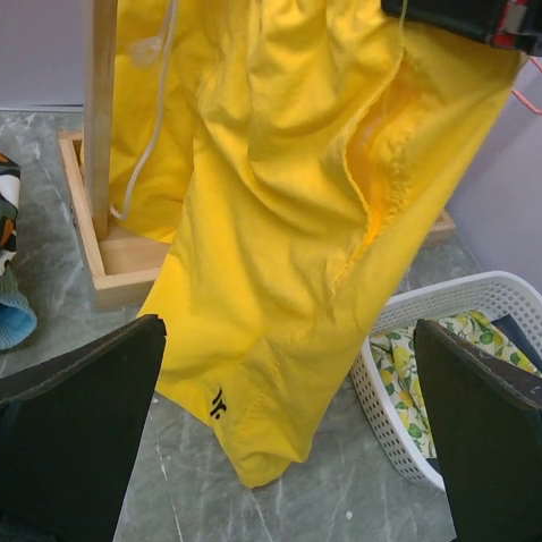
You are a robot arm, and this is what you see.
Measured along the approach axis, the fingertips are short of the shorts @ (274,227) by 167 mm.
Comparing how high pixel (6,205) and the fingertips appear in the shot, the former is higher.
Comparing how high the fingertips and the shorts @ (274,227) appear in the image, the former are lower.
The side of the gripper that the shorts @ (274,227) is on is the left.
